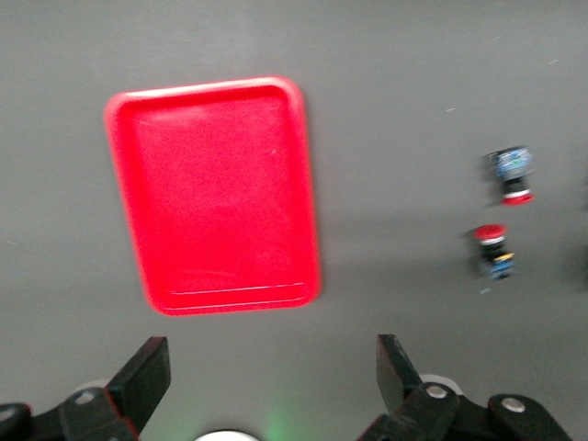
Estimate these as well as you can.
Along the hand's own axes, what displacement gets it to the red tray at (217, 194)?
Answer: 109 mm left; 75 mm up; 375 mm forward
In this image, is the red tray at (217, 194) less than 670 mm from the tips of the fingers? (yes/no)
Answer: yes
